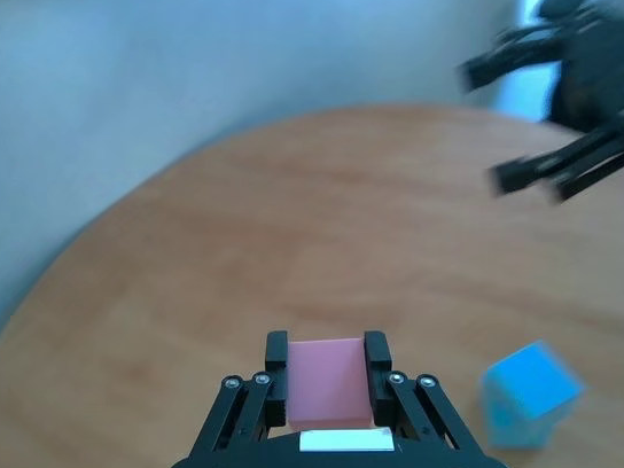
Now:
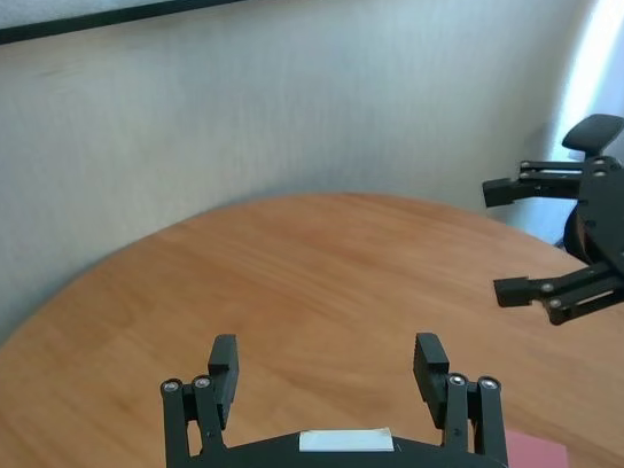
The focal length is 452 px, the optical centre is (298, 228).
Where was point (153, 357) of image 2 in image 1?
[153, 319]
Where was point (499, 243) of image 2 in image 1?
[487, 132]
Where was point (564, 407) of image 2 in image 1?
[579, 285]
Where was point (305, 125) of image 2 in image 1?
[262, 45]
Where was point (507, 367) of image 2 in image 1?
[515, 256]
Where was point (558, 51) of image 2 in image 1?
out of view
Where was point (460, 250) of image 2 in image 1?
[448, 147]
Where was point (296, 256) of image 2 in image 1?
[279, 187]
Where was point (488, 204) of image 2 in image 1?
[471, 87]
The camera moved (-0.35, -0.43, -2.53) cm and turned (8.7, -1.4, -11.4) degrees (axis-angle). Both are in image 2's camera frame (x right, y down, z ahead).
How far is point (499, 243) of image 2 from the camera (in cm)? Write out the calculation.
Match in image 1: (487, 132)
Lens distortion: small
Without the rotation = (487, 132) rotated by (-8.7, 1.4, 11.4) degrees = (506, 241)
Parallax in x = 506 - 499 = 7 px, too small to triangulate
Depth ≈ 48.3 cm
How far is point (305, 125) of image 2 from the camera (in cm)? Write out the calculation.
Match in image 1: (262, 45)
Lens distortion: small
Without the rotation = (262, 45) rotated by (-8.7, 1.4, 11.4) degrees = (303, 118)
Parallax in y = 118 - 125 = -7 px, too small to triangulate
Depth ≈ 63.3 cm
